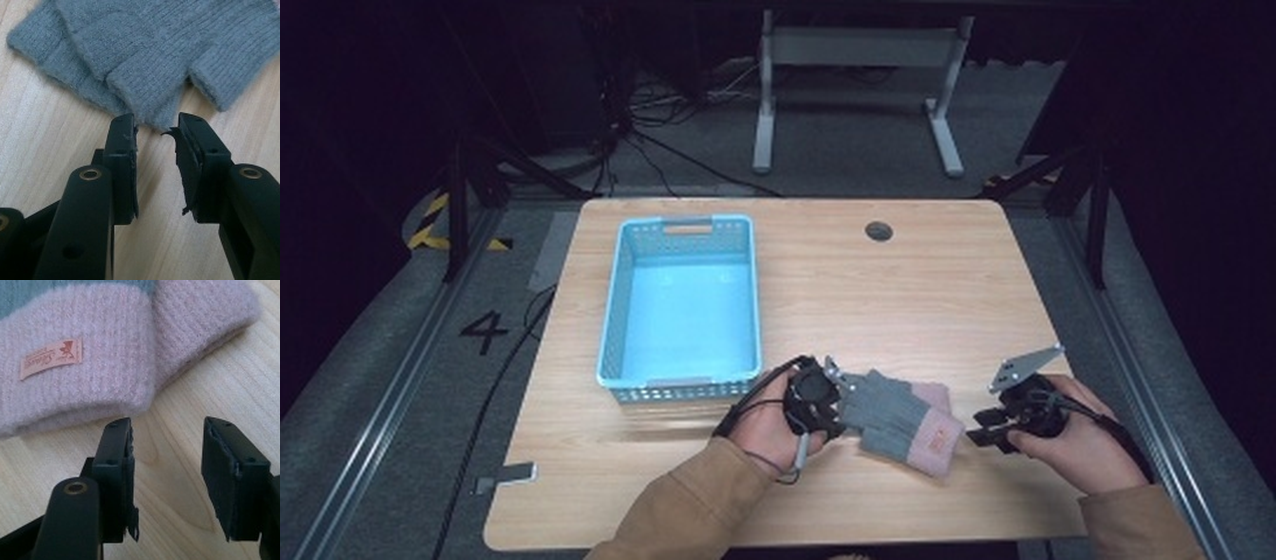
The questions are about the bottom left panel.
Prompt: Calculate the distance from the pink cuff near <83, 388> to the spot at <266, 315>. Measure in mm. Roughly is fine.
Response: ~99mm.

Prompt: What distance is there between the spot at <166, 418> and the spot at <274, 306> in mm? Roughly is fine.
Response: ~78mm.

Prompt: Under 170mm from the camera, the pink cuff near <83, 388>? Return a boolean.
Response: True

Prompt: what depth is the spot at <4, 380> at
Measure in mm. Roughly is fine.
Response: ~120mm.

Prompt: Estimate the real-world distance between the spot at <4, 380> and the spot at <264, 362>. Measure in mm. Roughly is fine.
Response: ~119mm.

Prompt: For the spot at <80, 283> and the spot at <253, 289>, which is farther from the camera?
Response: The spot at <253, 289>.

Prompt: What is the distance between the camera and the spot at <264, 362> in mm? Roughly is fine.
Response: ~136mm.

